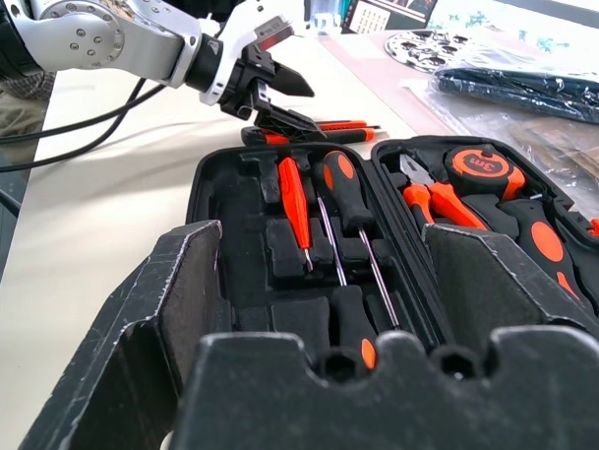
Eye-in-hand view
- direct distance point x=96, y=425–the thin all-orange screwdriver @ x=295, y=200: 24cm
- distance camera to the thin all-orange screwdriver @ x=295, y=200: 29cm
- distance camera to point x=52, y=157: 36cm
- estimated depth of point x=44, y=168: 36cm
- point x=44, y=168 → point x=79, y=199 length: 6cm
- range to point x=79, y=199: 33cm
